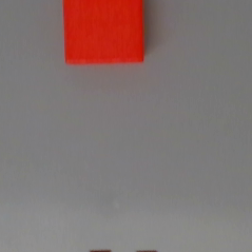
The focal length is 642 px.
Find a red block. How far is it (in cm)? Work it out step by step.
Pixel: (104, 24)
Opposite edges: (63, 24), (145, 22)
Size in the image = sqrt((145 - 63)^2 + (24 - 22)^2) = 82 px
Physical size: about 4.6 cm
Distance = focal length * physical size / size in the image = 642 * 4.6 / 82 = 36.0 cm
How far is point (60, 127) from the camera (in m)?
0.39
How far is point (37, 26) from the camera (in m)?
0.39
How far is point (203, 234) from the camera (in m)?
0.39
